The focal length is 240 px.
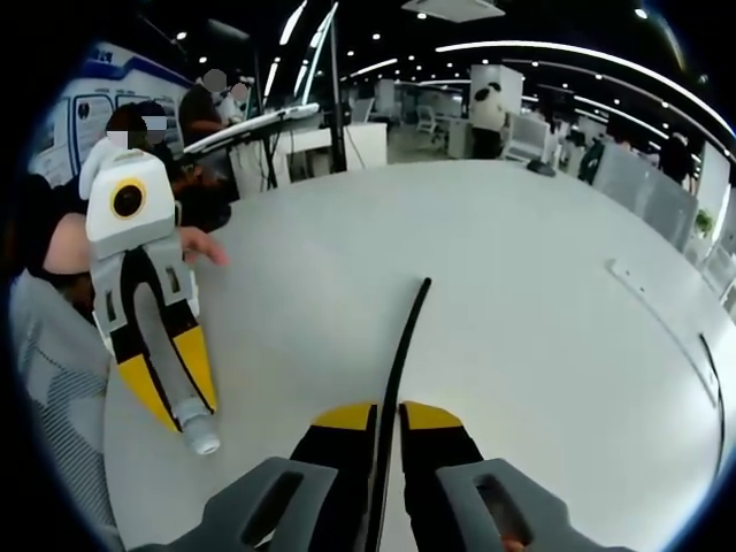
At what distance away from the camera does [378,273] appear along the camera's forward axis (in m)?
0.212

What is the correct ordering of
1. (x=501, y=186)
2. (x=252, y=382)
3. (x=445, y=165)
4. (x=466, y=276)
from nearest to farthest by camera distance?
(x=252, y=382), (x=466, y=276), (x=501, y=186), (x=445, y=165)

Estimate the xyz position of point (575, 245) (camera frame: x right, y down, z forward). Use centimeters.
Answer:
(27.0, -5.6, 25.0)

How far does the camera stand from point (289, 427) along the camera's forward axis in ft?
0.375

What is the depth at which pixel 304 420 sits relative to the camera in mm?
118

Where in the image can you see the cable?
[400, 345]

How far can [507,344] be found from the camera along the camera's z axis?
5.92 inches

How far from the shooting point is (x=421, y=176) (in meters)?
0.431

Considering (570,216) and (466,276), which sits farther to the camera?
(570,216)

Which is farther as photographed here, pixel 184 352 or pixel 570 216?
pixel 570 216

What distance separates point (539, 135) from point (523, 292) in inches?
98.58

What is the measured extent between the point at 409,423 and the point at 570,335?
15.7cm

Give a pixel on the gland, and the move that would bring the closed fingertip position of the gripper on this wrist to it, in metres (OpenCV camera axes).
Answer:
[201,435], offset (-0.104, 0.023, -0.034)

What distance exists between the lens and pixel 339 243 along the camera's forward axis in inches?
9.93

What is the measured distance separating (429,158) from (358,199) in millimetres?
3606

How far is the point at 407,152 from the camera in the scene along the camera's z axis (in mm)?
3590

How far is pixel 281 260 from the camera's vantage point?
0.234 meters

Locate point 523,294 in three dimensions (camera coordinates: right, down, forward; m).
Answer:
(0.127, 0.007, 0.186)

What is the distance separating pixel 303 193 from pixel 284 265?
0.685 feet
